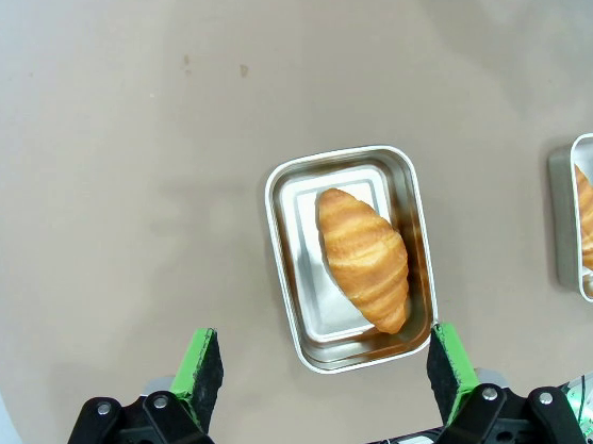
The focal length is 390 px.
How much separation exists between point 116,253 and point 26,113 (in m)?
0.194

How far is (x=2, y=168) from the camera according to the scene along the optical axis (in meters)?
0.344

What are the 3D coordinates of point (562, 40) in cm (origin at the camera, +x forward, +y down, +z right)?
(36.6, -23.1, 33.2)

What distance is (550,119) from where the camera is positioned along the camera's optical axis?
370 mm

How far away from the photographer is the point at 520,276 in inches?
14.91

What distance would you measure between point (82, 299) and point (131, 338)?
6.7 cm

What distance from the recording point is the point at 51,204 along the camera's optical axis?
351 mm

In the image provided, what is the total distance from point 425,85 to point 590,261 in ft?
0.915

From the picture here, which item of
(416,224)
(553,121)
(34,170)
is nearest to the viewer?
(416,224)

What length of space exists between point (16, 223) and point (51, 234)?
0.172 ft

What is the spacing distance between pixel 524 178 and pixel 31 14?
23.75 inches

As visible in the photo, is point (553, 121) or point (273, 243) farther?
point (553, 121)

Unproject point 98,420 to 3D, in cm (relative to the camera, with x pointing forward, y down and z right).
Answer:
(8.4, 5.2, -5.3)

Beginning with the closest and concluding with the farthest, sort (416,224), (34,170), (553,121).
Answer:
(416,224) → (34,170) → (553,121)

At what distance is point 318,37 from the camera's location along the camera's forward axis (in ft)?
1.162

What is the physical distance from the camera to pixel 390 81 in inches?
14.17

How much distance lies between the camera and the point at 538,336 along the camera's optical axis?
1.264 ft

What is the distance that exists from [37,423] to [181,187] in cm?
36.0

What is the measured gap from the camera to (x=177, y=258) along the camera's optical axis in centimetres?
36.0

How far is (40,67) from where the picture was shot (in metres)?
0.340

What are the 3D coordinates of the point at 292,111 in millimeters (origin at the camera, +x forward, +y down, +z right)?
(357, -105, -4)

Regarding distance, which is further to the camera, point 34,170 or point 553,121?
point 553,121
